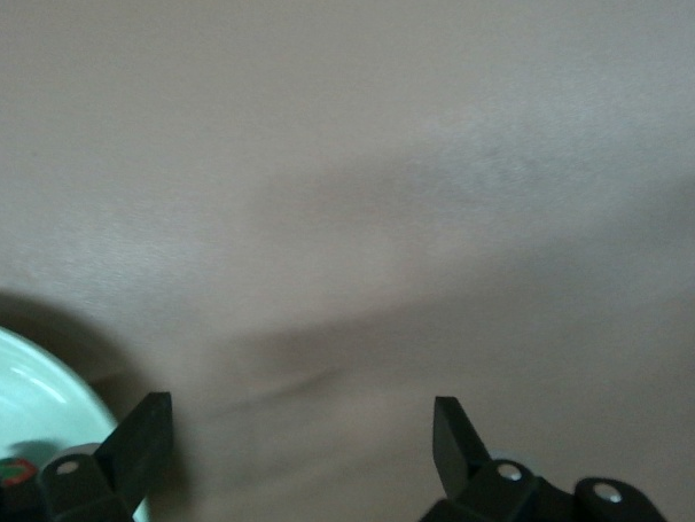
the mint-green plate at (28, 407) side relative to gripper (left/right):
left
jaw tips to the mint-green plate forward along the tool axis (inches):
1.2
